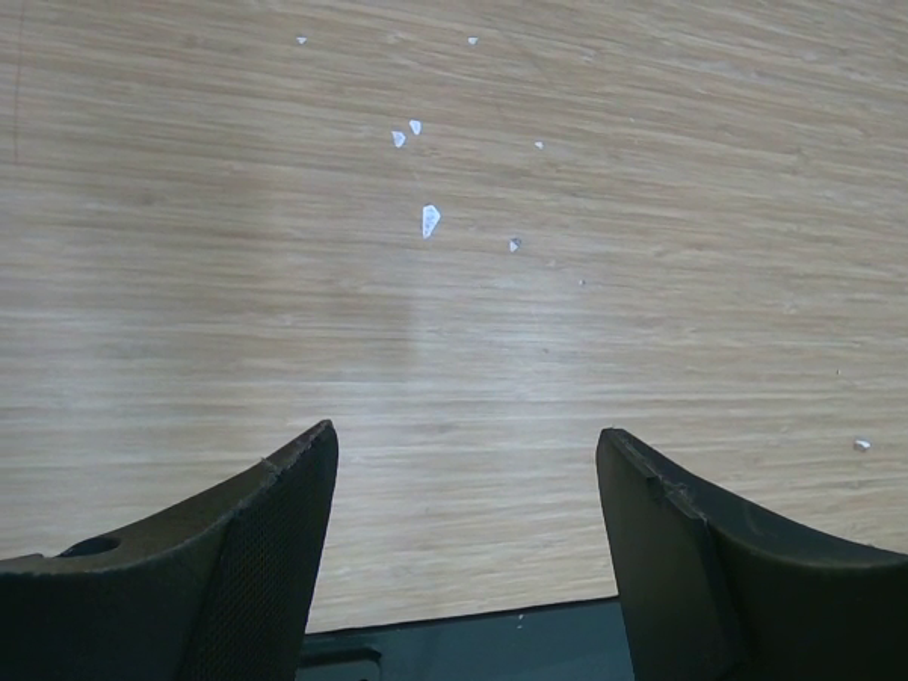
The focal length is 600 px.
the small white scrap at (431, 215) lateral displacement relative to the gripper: left by 0.9 inches
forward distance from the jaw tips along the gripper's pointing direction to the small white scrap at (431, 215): 6.6 inches
